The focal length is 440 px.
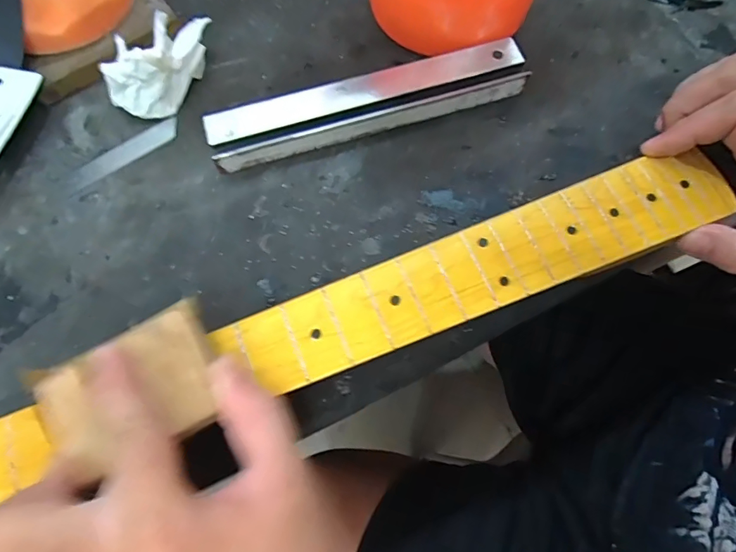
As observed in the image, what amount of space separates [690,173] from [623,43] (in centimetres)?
13.5

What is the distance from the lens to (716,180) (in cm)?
27.7

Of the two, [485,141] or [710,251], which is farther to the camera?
[485,141]

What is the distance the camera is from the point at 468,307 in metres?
0.253

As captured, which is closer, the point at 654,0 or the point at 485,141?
the point at 485,141

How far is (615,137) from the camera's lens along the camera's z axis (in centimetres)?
32.1

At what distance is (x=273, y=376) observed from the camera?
239 millimetres

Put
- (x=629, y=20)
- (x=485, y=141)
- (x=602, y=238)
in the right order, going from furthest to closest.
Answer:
(x=629, y=20)
(x=485, y=141)
(x=602, y=238)

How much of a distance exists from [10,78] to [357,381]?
32.3 cm

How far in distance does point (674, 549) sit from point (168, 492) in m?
0.317

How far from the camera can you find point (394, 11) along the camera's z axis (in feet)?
1.049

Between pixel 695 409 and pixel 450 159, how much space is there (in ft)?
0.895

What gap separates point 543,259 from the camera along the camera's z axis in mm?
263

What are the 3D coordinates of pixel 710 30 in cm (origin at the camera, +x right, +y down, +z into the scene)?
(26.9, -19.2, 34.7)

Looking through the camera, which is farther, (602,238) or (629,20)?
(629,20)

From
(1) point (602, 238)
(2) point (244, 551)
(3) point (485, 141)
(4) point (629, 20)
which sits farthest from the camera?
(4) point (629, 20)

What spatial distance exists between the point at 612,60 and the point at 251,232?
0.303 meters

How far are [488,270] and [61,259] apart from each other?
0.275m

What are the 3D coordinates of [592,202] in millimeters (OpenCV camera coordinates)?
(138, -45, 273)

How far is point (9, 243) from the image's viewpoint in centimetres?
29.7

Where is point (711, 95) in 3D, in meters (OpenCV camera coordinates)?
(0.203, -0.107, 0.262)

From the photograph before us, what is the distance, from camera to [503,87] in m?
0.317

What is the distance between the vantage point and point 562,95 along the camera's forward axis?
0.334 meters
